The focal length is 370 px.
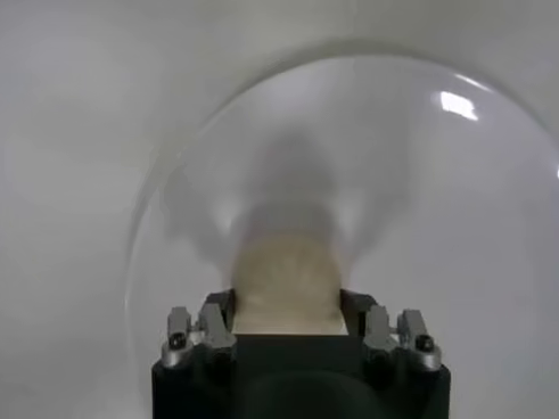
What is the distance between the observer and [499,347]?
0.852 feet

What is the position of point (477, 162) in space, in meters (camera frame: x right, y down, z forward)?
(0.132, -0.032, 0.252)

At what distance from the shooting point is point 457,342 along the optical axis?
262 millimetres

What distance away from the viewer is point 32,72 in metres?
0.243

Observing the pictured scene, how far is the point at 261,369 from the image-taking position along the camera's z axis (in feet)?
0.458

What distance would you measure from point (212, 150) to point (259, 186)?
38 mm

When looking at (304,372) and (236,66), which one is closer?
(304,372)

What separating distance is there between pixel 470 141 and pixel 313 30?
0.129 meters

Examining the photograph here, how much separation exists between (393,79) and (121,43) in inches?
7.09

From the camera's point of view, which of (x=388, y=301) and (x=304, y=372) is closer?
(x=304, y=372)

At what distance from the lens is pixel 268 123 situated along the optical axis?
0.764ft

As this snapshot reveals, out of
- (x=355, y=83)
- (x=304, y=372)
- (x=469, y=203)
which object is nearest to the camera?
(x=304, y=372)

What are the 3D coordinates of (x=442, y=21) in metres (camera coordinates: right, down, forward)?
(0.113, -0.131, 0.261)

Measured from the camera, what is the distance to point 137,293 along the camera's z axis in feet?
0.794

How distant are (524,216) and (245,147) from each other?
19.4 cm

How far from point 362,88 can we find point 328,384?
0.174 metres

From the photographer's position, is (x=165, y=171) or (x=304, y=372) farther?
(x=165, y=171)

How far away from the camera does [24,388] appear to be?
244 millimetres

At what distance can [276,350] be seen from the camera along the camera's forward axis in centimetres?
15.2

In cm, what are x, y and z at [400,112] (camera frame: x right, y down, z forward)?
(7.7, -6.2, 24.0)

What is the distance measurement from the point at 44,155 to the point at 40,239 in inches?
2.22

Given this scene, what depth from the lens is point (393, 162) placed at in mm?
250

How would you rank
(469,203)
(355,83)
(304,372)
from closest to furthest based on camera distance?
(304,372) < (355,83) < (469,203)
